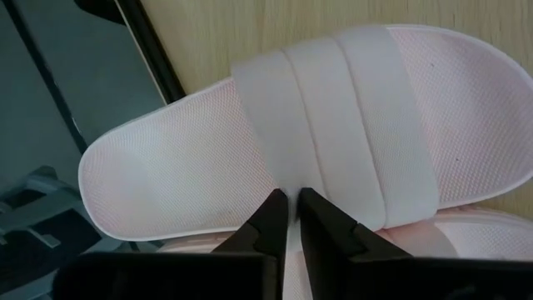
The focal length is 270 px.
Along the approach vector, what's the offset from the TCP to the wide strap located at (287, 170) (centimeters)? approximately 1.4 centimeters
